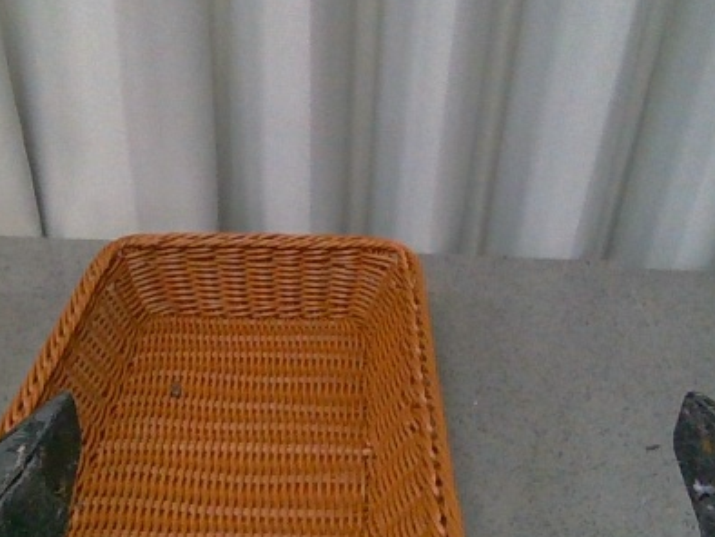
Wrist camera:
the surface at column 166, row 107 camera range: 609 mm.
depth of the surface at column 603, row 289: 661 mm.
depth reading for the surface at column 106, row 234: 694 mm.
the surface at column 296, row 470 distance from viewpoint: 437 mm.
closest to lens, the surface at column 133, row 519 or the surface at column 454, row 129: The surface at column 133, row 519.
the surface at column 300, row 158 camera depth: 642 mm.
